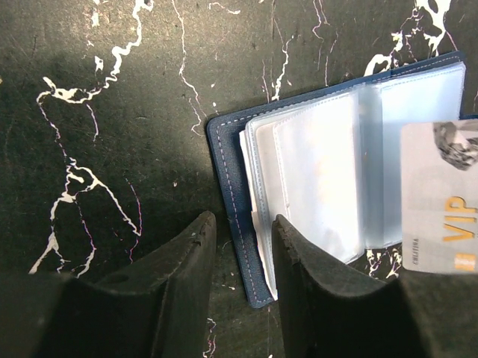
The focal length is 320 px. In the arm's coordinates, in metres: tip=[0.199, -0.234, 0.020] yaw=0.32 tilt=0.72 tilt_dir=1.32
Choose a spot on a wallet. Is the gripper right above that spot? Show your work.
Wallet: at (306, 148)
Where the gripper would land: (236, 216)
Gap right in the image ≈ 0.032 m
Gap up in the image ≈ 0.032 m
Image right, in the arm's axes = (cos(yaw), sin(yaw)) = (cos(0.32), sin(0.32)) = (0.949, 0.315)
Image up, in the arm's axes = (-sin(yaw), cos(yaw)) = (-0.315, 0.949)
Move = gap right × image right + gap up × image up = 0.032 × (0.949, 0.315) + 0.032 × (-0.315, 0.949) = (0.020, 0.040) m
Goal = tip + move = (0.199, -0.234) + (0.020, 0.040) = (0.219, -0.194) m
Length of the move = √(0.020² + 0.040²) = 0.045 m
Lined up (within 0.02 m)? 0.045 ≥ 0.02, so no
